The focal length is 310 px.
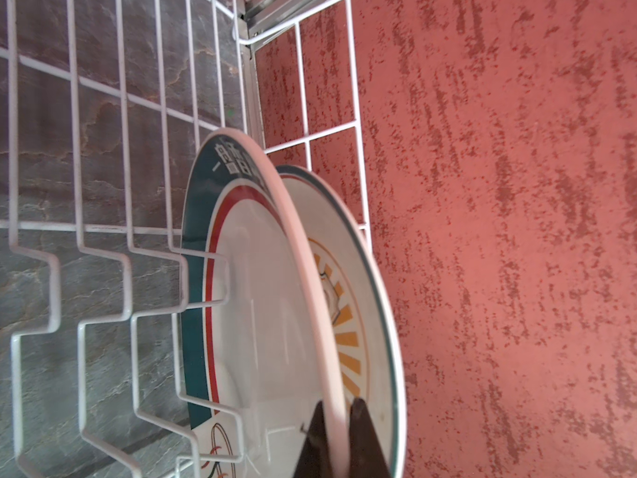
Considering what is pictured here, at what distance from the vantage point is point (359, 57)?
33.9cm

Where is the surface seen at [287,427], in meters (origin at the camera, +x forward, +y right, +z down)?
(0.147, -0.014, 0.082)

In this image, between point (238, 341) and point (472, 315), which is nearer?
point (238, 341)

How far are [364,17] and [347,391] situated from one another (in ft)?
1.131

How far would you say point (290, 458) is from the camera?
144 mm

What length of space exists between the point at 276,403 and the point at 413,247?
0.672 ft

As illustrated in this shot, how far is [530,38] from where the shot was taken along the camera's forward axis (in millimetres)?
249

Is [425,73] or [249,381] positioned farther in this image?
[425,73]

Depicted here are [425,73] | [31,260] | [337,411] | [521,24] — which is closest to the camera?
[337,411]

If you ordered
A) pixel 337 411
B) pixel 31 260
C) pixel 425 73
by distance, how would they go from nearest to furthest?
pixel 337 411 < pixel 31 260 < pixel 425 73

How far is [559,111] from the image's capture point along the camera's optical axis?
239 mm

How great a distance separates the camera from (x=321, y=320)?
3.09 inches

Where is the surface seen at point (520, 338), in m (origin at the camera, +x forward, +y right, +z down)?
(0.258, 0.172, 0.079)

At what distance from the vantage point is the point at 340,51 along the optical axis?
35.2cm

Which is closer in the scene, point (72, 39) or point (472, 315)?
point (72, 39)

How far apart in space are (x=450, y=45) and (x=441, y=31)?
0.055 feet

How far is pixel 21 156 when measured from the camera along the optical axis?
0.179m

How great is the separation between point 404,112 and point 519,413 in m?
0.277

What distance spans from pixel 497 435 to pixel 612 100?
27.0 cm

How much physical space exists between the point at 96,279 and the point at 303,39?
0.328 m

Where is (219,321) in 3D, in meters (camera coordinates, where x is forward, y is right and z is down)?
(0.209, -0.064, 0.050)

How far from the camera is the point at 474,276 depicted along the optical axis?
0.278 meters

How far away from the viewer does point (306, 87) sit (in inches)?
14.99
